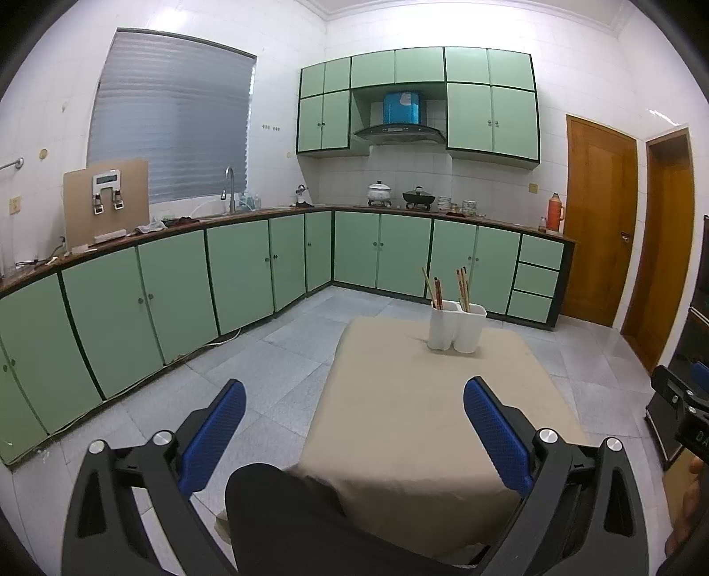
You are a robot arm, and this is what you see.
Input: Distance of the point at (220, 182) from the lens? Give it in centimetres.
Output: Maybe 186.4cm.
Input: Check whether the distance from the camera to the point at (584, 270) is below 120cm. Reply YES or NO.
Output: NO.
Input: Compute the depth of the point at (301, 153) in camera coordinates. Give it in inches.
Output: It's about 100.6in away.
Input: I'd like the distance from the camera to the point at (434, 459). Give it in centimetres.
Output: Roughly 39.1cm.
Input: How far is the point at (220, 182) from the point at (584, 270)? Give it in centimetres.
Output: They're about 341.5cm apart.
